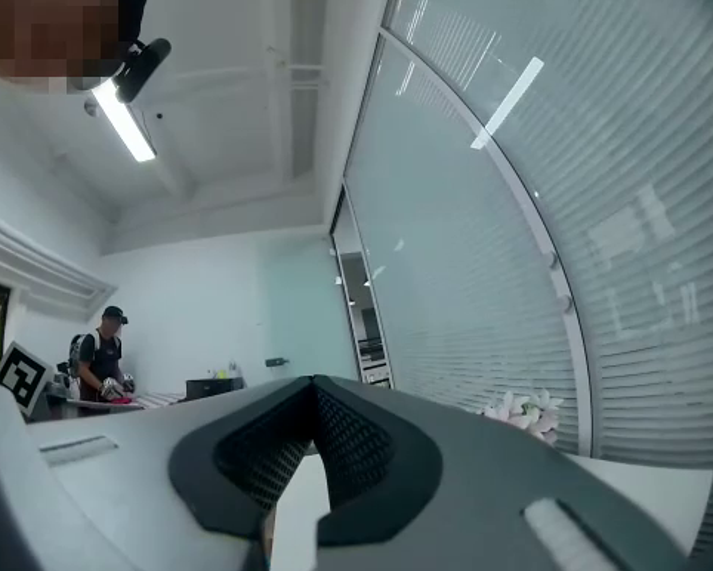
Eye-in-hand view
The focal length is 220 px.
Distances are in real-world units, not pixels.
The direct distance between the spot at (302,172) and the spot at (253,133) works out to 92 centimeters.
The spot at (222,351) has a depth from the camera of 197 centimeters.
The picture puts the spot at (234,170) at a depth of 248 centimeters.
